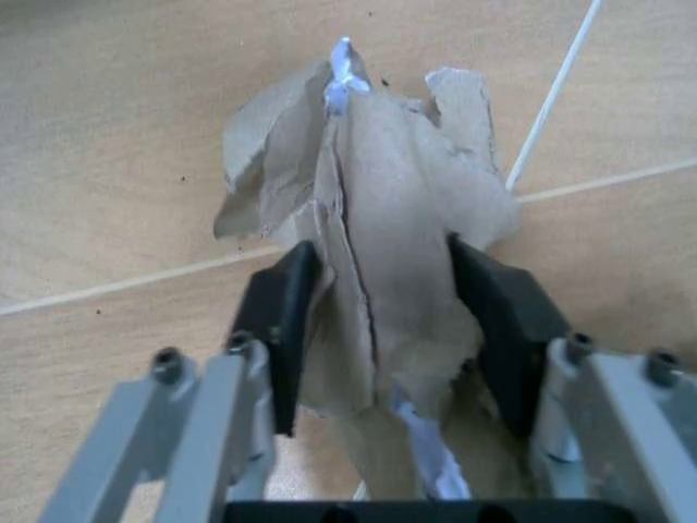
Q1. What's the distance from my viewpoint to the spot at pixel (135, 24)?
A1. 20.8 cm

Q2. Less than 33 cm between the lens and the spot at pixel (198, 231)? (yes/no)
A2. yes

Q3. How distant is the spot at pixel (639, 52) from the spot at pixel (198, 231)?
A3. 24.0 cm

